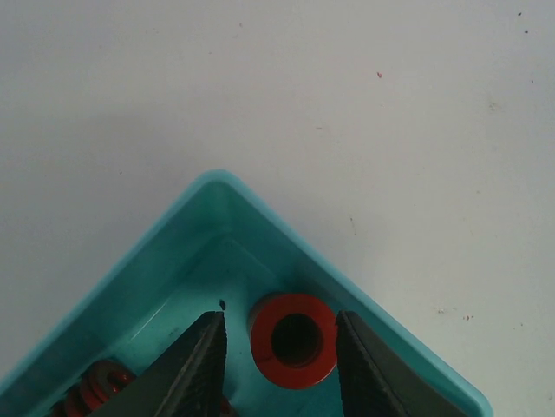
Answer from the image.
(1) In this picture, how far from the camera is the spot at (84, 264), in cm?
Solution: 15.7 centimeters
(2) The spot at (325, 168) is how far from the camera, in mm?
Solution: 175 millimeters
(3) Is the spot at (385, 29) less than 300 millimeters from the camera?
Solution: yes
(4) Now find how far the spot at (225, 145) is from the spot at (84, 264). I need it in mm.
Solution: 88 millimeters
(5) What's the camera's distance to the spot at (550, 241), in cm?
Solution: 17.8 centimeters
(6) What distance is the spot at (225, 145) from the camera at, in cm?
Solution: 17.4 centimeters
